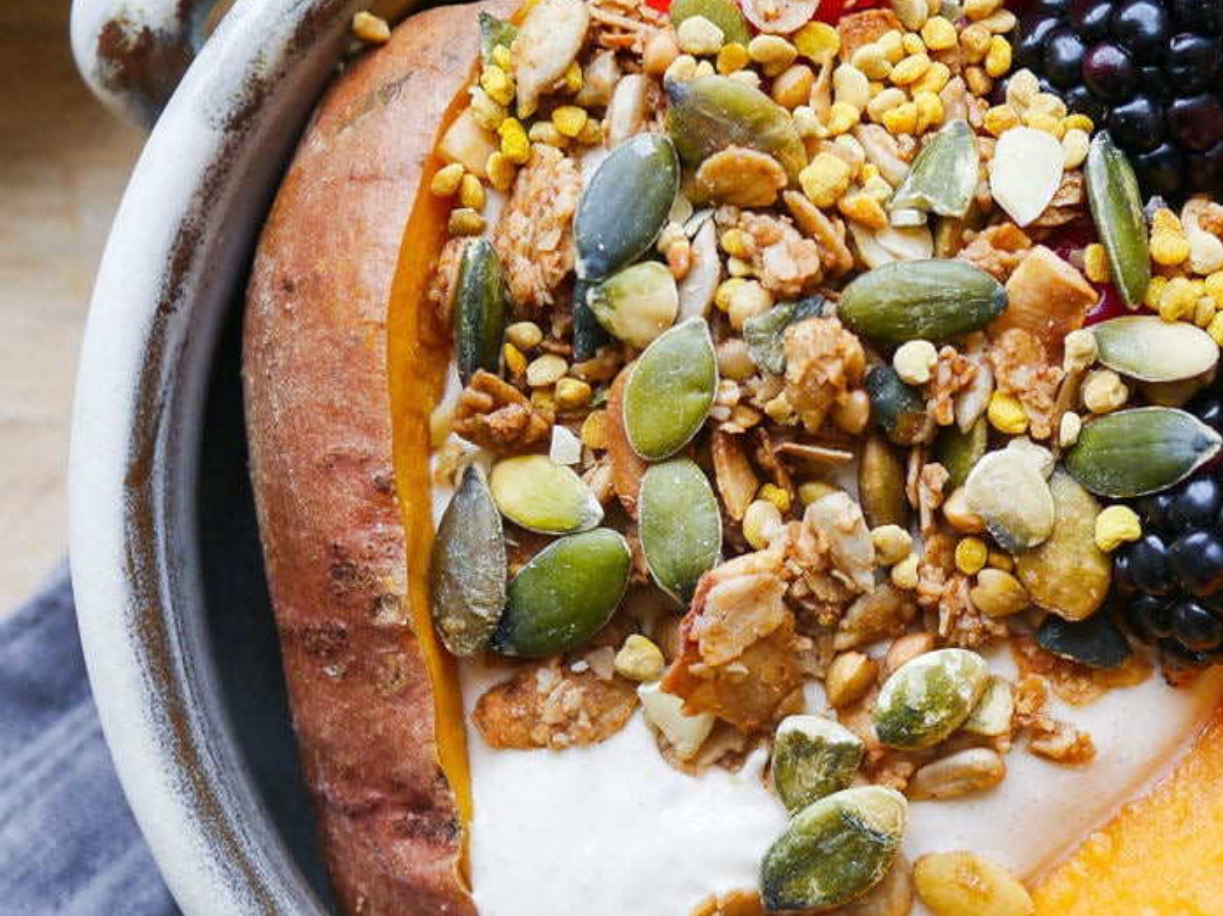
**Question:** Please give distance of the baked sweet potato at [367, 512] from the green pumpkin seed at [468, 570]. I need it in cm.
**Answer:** 0.9 cm

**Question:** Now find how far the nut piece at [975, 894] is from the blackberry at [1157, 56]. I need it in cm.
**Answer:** 6.4 cm

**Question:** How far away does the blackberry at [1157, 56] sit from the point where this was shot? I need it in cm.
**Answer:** 20.8 cm

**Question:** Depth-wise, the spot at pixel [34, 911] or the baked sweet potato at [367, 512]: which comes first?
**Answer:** The baked sweet potato at [367, 512]

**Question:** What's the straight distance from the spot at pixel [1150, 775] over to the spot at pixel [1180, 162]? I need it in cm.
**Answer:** 4.7 cm

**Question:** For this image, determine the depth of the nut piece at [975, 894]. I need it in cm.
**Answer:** 21.0 cm

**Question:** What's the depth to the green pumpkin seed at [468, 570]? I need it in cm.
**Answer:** 21.1 cm

